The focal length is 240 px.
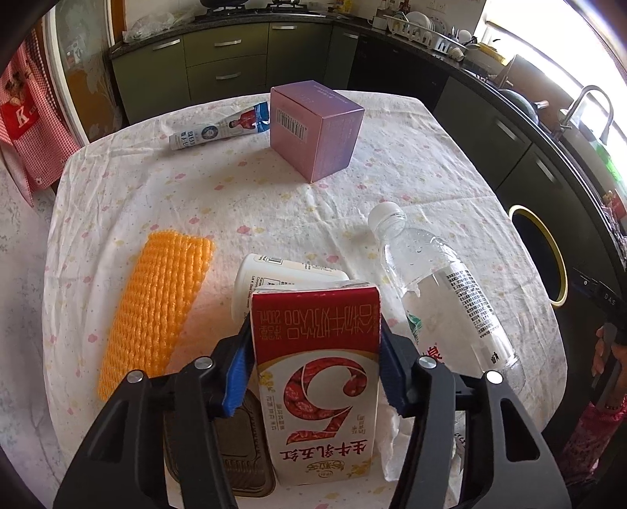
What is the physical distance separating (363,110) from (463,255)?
0.176 m

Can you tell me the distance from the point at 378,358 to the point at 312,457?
0.061 m

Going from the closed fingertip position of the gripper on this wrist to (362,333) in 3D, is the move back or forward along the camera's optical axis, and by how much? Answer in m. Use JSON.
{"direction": "back", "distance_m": 0.040}

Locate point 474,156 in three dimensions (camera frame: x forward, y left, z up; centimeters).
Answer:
(68.2, -60.5, 37.9)

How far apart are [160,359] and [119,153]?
0.890ft

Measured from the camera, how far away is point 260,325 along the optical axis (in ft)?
0.292

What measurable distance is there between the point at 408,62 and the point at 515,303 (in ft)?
3.445

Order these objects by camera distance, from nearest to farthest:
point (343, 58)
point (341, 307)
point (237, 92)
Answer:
point (341, 307) → point (343, 58) → point (237, 92)

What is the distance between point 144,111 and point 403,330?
155.2 cm

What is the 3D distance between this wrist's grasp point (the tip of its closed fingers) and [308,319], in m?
0.042

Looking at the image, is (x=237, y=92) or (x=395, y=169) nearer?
(x=395, y=169)

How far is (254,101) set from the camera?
0.267 metres

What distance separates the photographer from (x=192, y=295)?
0.459 feet

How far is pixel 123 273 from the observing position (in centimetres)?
16.2

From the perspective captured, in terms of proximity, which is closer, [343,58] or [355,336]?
[355,336]

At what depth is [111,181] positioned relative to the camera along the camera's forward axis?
204mm

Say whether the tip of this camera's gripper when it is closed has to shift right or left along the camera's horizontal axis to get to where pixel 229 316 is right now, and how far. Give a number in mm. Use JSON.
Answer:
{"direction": "left", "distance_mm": 58}

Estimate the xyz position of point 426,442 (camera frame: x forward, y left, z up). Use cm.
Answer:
(4.2, -2.9, -4.6)

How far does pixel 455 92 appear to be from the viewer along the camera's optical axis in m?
0.618

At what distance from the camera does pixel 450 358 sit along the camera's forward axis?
10.3 cm

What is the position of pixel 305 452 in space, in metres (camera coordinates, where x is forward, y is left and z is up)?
(0.087, 0.003, -0.092)

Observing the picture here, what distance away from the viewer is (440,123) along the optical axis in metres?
0.757

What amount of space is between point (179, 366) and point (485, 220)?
0.360m

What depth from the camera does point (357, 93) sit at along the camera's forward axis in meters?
0.316

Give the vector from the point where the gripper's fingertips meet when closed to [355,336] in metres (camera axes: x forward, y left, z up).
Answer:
(-0.040, -0.018, 0.004)

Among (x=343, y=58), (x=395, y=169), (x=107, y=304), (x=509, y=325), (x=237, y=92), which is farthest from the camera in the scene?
(x=237, y=92)
